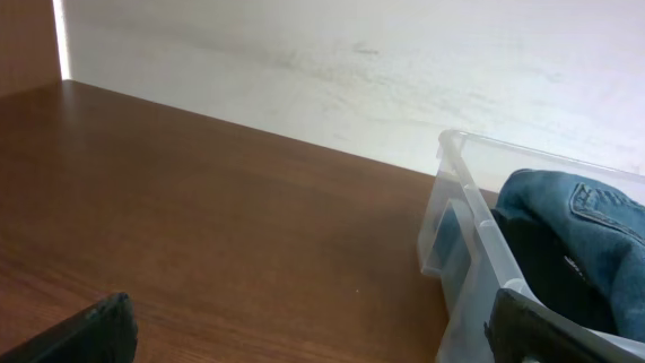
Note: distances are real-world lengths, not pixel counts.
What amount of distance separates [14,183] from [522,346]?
48.6cm

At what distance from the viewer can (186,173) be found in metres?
0.476

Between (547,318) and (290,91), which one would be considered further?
(290,91)

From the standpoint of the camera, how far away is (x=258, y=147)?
58.4 centimetres

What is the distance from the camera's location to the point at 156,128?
570 millimetres

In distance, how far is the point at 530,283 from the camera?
0.884ft

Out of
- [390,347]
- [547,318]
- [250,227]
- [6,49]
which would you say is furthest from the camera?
[6,49]

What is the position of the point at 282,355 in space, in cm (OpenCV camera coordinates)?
(-3.0, 13.2, 27.8)

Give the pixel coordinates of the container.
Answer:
(463, 253)

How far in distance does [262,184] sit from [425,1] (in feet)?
1.141

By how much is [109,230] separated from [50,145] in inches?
8.16

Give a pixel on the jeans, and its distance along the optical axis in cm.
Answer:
[608, 231], 23.9 cm

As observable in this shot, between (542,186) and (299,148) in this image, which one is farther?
(299,148)

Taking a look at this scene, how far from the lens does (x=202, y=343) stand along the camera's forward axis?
0.273 metres

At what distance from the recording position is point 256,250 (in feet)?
1.230

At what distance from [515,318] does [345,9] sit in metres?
0.545

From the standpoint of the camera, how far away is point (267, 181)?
1.641 feet

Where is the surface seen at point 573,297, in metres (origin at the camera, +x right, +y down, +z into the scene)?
(0.178, 0.083, 0.262)

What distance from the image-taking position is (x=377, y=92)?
0.590m
